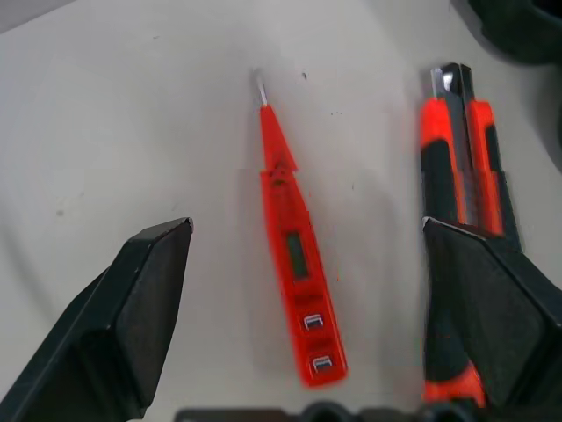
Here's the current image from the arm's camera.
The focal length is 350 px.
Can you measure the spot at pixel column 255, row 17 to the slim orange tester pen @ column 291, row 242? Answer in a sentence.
My estimate is 0.105 meters.
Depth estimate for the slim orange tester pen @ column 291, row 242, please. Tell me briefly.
Roughly 0.130 meters from the viewpoint.
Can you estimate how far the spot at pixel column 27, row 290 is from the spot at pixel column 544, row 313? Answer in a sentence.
They're about 0.162 meters apart.
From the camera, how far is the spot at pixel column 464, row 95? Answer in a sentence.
It's roughly 0.145 meters from the lens.
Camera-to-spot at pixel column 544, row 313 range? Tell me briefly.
Maybe 0.061 meters.
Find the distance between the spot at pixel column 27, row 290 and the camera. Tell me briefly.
Depth: 0.133 meters.
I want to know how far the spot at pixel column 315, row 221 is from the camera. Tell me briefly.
Roughly 0.140 meters from the viewpoint.
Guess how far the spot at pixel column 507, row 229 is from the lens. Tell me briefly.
Roughly 0.133 meters from the viewpoint.
